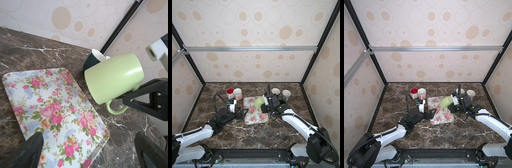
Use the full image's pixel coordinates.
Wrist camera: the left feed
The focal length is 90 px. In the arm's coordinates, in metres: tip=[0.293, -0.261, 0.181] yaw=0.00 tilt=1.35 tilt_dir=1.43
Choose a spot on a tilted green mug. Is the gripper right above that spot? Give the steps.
Tilted green mug: pixel (113, 78)
Going straight down, the gripper lands at: (43, 166)
Gap right in the picture ≈ 0.046 m
Gap up in the picture ≈ 0.103 m
Picture right, in the arm's axes = (cos(yaw), sin(yaw)) = (cos(0.00), sin(0.00)) = (1.000, 0.000)
Picture up, in the arm's axes = (-sin(yaw), cos(yaw)) = (0.000, 1.000)
Move = gap right · picture right + gap up · picture up = 0.046 · (1.000, 0.000) + 0.103 · (0.000, 1.000) = (0.046, 0.103) m
New position = tip + move = (0.293, -0.261) + (0.046, 0.103) = (0.339, -0.158) m
Distance to move = √(0.046² + 0.103²) = 0.113 m
Lined up (within 0.02 m)? 0.113 ≥ 0.02, so no
